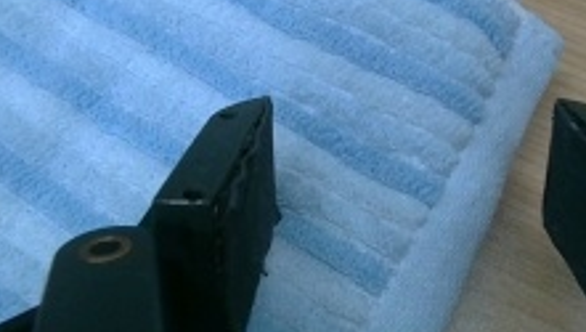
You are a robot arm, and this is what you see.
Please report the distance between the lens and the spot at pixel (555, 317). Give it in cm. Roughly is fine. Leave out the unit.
11
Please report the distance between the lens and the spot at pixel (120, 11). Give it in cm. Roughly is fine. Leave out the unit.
13
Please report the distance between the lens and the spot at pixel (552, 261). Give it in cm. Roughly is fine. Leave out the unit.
11
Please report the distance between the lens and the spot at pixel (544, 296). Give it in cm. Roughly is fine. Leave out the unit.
11
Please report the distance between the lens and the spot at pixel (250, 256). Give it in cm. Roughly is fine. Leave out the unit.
8
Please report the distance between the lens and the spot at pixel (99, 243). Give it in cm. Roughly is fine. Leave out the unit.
7
